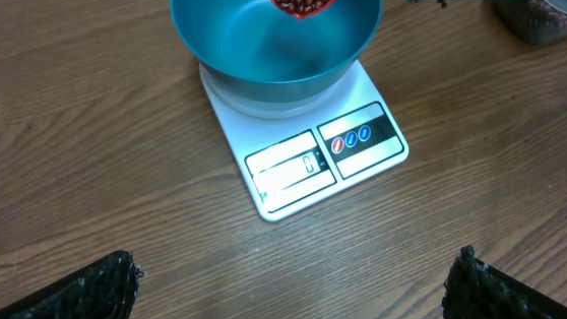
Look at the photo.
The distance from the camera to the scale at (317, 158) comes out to 30 cm.
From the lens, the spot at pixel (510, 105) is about 34 cm away.
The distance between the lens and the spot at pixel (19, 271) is 29 cm.
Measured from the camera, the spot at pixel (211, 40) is 30 cm away.
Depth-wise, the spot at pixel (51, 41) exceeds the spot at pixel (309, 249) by 8 cm.
